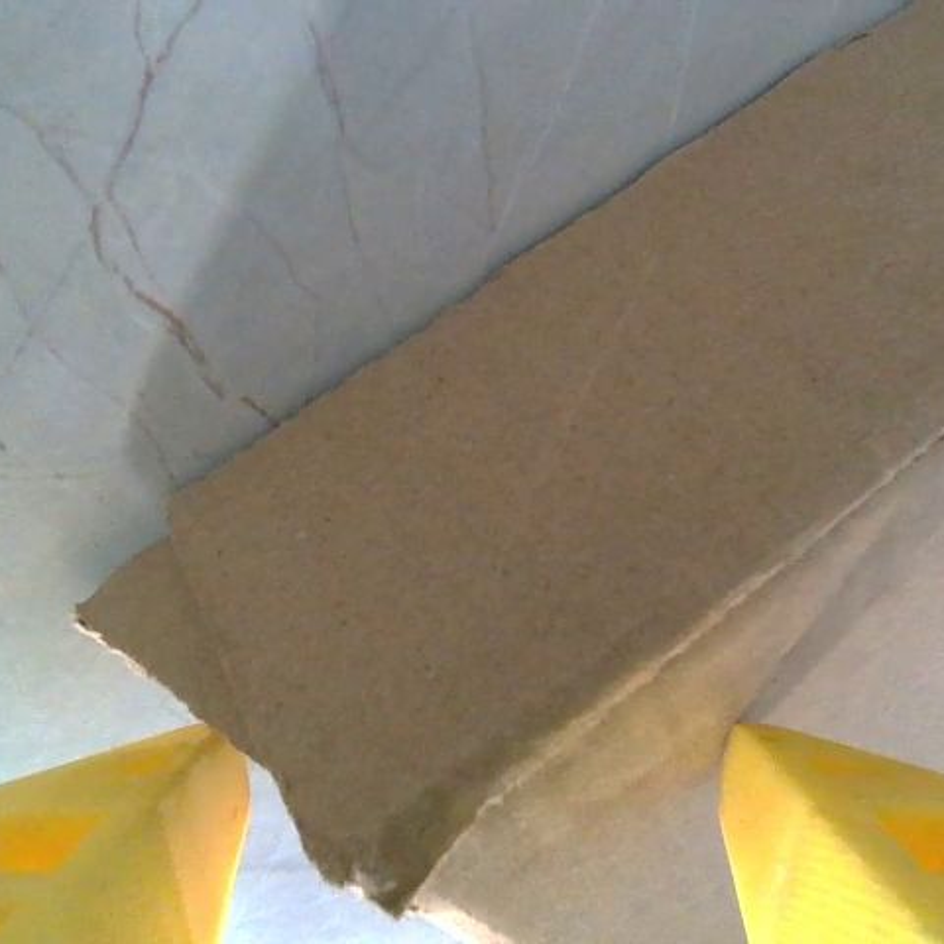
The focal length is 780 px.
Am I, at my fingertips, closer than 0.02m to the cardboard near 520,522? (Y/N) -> N
